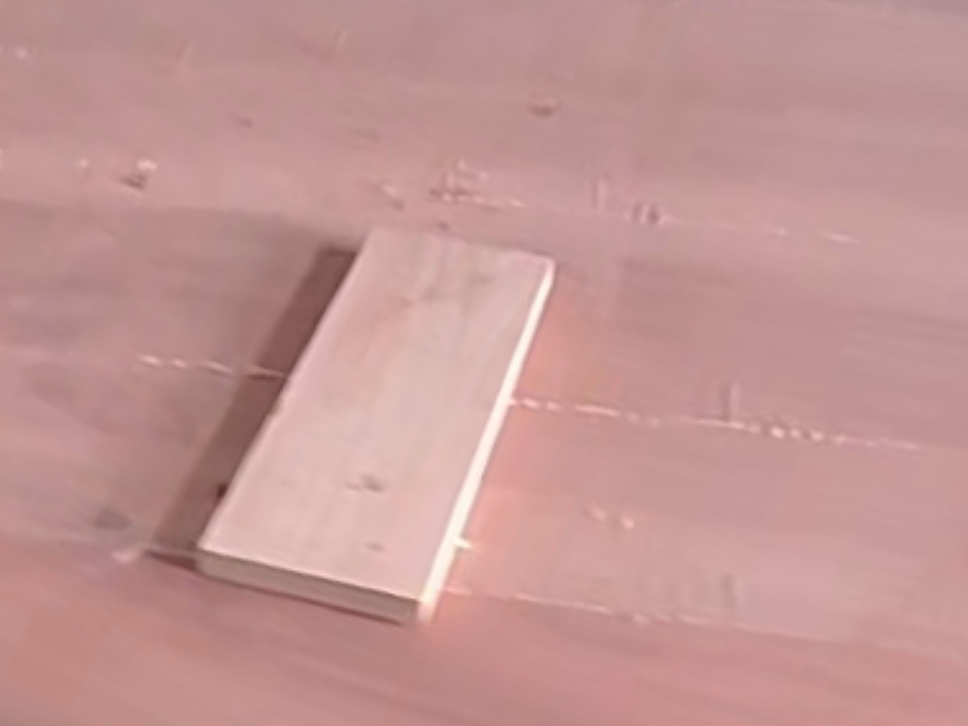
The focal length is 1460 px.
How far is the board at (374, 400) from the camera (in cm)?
80.1
